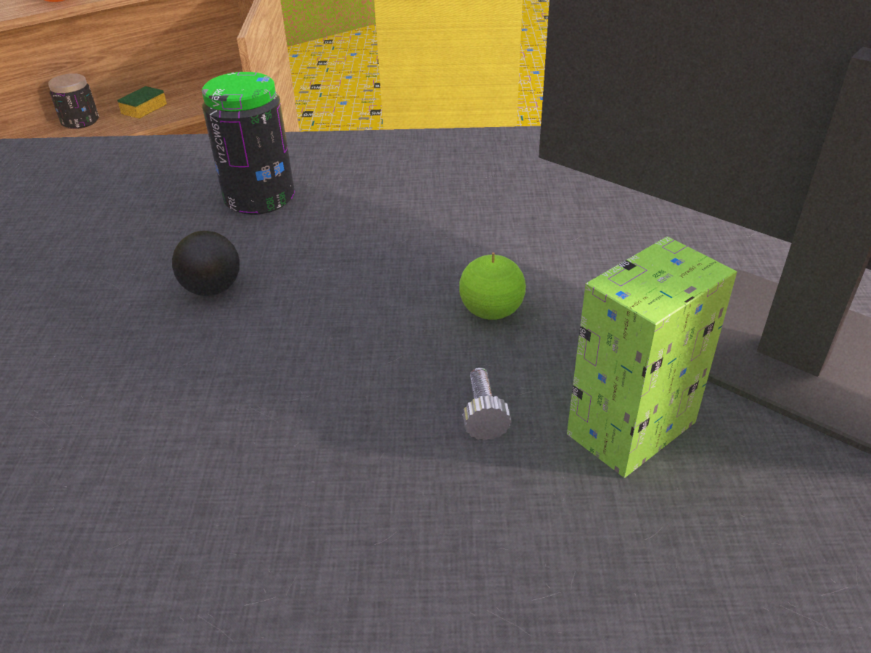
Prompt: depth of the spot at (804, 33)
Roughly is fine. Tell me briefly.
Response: 568 millimeters or so.

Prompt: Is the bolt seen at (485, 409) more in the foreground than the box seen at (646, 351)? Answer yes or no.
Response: no

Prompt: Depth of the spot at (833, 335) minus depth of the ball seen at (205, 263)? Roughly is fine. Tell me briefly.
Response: Roughly -113 millimeters.

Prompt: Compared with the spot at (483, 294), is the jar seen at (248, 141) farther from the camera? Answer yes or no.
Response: yes

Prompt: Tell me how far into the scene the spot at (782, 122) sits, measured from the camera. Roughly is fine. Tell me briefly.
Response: Close to 611 millimeters.

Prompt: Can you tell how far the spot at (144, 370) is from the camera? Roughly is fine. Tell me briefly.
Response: Its depth is about 719 millimeters.

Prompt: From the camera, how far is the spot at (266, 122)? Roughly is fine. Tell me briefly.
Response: The camera is 861 millimeters from the spot at (266, 122).

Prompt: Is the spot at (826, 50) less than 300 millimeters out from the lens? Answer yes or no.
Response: no

